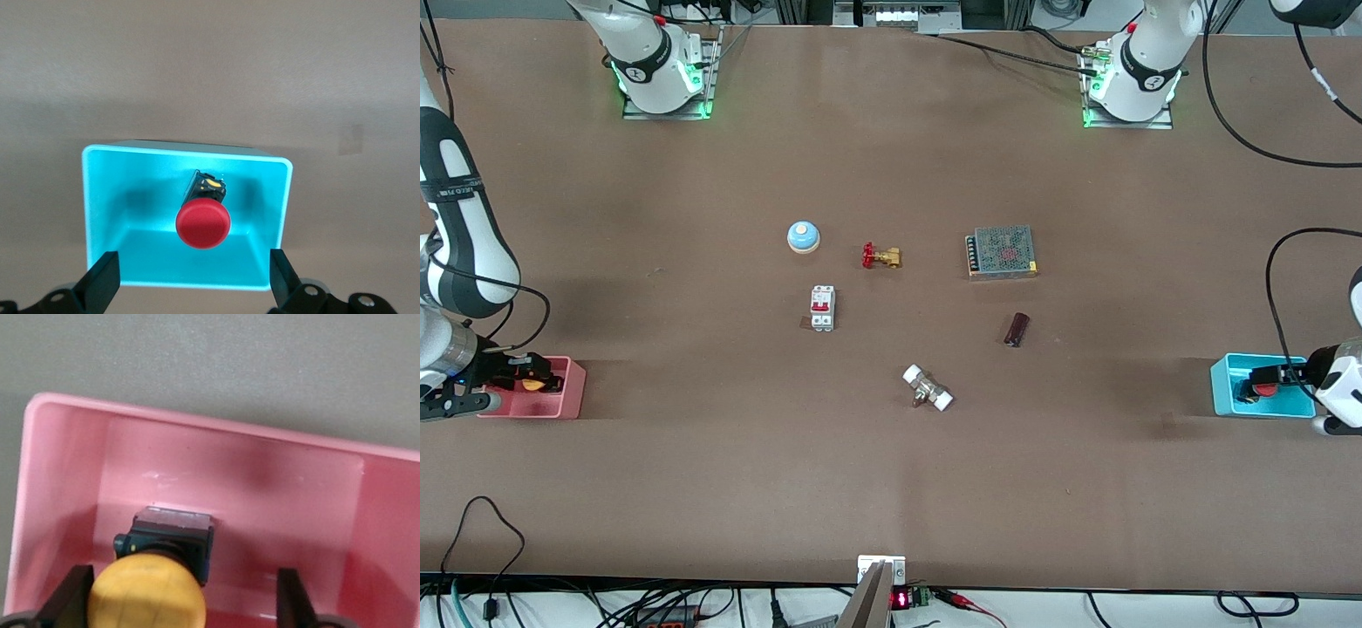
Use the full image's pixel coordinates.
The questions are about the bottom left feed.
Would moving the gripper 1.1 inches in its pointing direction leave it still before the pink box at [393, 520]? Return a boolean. False
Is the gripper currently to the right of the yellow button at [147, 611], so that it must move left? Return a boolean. True
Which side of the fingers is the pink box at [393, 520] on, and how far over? 8.4 centimeters to the right
